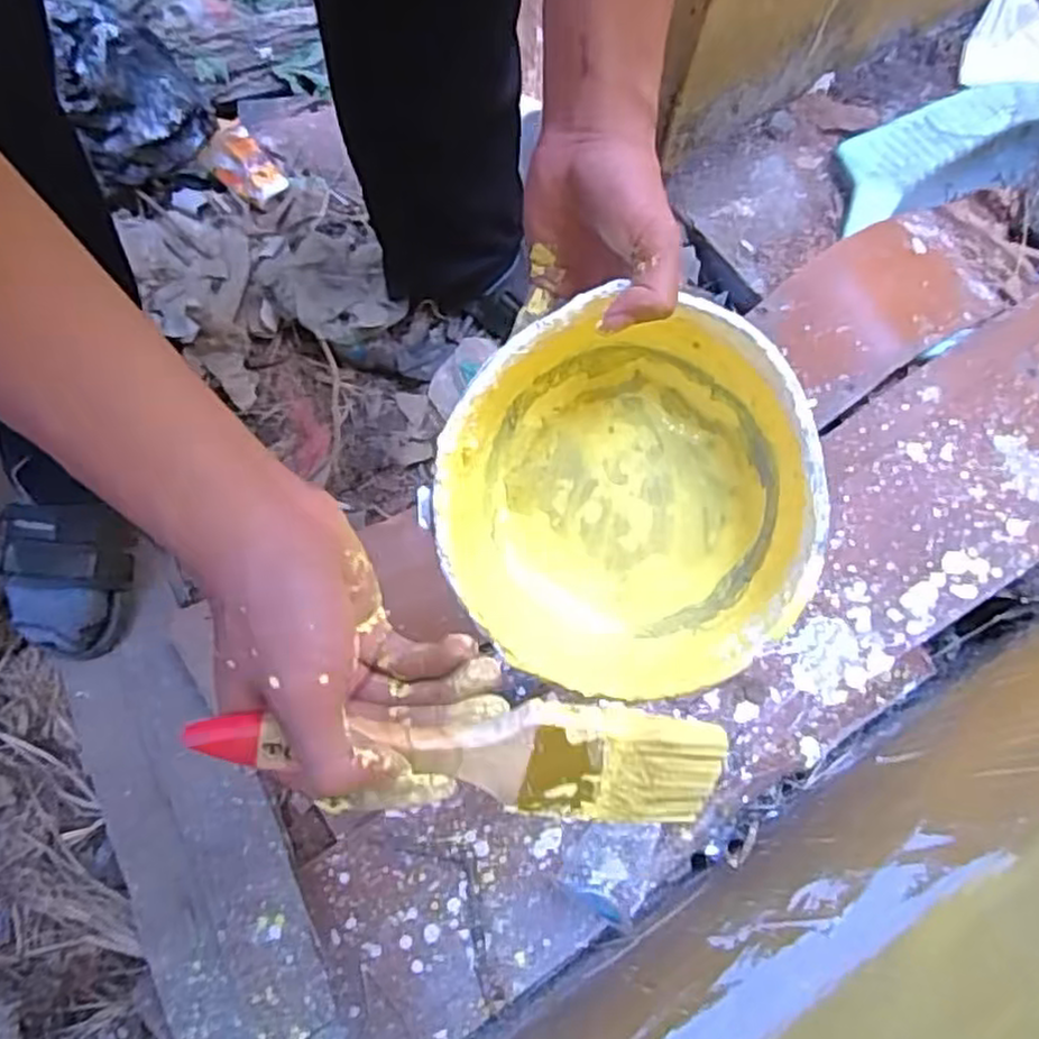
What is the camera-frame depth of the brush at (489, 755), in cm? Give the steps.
Edge pixels: (186, 745), (726, 762)
Actual span across the view ≈ 18.8 cm
Apparent span = √((726 − 186)² + (762 − 745)²) = 540 px
Focal length ≈ 790 px
Depth = focal length × actual span / apparent span = 790 × 18.8 / 540 = 27.5 cm
